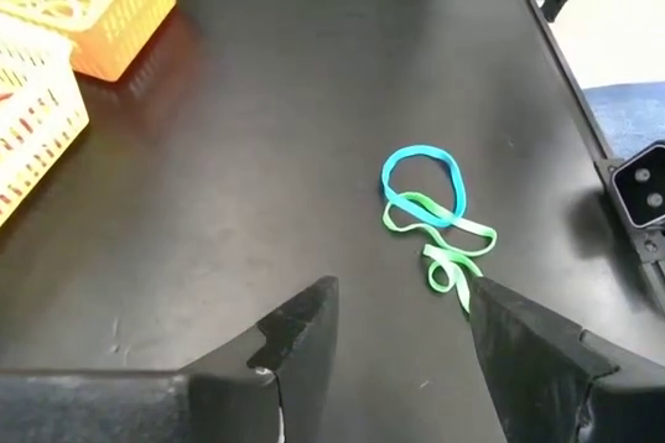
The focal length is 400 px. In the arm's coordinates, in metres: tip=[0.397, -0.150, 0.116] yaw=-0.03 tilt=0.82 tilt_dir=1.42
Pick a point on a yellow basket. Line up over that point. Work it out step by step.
Yellow basket: pixel (13, 53)
Where the gripper would land: (349, 361)
Error right in the picture ≈ -0.200 m
Error up in the picture ≈ 0.158 m
Picture right, in the arm's axes = (cos(yaw), sin(yaw)) = (cos(-0.03), sin(-0.03)) = (1.000, -0.030)
Picture up, in the arm's axes = (-sin(yaw), cos(yaw)) = (0.030, 1.000)
Move = error right × picture right + error up × picture up = -0.200 × (1.000, -0.030) + 0.158 × (0.030, 1.000) = (-0.195, 0.164) m
Goal = tip + move = (0.397, -0.150) + (-0.195, 0.164) = (0.202, 0.014) m
Length of the move = √((-0.195)² + 0.164²) = 0.255 m
Lined up before the move (within 0.02 m)? 0.255 ≥ 0.02, so no
